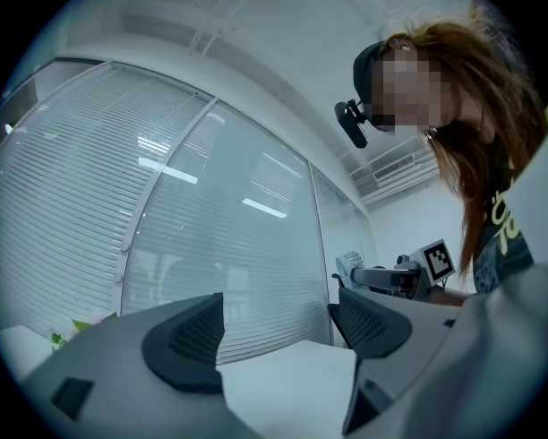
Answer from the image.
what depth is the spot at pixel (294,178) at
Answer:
108.8 centimeters.
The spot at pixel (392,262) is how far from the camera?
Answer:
201.5 centimeters.
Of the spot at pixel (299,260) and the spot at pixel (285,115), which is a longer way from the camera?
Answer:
The spot at pixel (285,115).
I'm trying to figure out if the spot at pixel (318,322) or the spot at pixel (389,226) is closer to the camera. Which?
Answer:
The spot at pixel (318,322).
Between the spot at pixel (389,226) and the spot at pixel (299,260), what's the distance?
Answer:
269.6 centimeters.
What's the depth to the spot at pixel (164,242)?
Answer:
40.2 centimeters.
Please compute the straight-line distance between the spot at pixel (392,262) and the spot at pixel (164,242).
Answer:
321.7 centimeters.
